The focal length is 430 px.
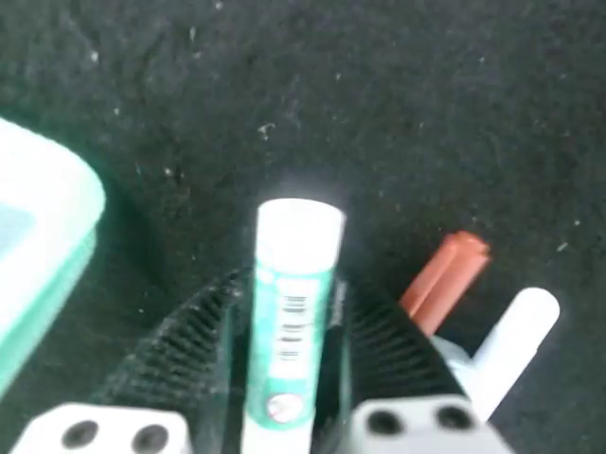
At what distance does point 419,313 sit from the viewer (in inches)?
4.71

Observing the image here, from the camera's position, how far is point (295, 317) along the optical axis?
108 millimetres

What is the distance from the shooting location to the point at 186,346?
9.5cm

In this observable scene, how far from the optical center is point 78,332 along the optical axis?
0.427 feet

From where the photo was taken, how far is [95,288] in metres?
0.126

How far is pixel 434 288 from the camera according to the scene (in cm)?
11.7

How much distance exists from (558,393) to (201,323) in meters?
0.116

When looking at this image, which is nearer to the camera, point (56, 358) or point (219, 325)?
point (219, 325)

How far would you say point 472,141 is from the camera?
0.111 meters

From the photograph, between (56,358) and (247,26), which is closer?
(247,26)

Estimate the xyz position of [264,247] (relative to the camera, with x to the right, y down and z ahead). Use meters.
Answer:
(-0.008, 0.007, 0.107)

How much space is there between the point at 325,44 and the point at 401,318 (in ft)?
0.226

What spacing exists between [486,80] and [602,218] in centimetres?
5.1

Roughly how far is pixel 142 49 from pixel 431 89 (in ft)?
0.234

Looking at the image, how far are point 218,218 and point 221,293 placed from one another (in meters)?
0.021

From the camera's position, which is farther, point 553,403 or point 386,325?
point 553,403

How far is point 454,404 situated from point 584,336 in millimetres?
76

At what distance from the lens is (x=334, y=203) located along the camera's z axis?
11.7 centimetres

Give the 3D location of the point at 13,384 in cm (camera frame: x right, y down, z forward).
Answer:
(-9.0, 5.2, 13.6)

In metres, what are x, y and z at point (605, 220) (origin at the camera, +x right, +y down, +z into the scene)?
(0.084, 0.000, 0.118)

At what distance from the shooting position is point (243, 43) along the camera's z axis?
10.4 cm
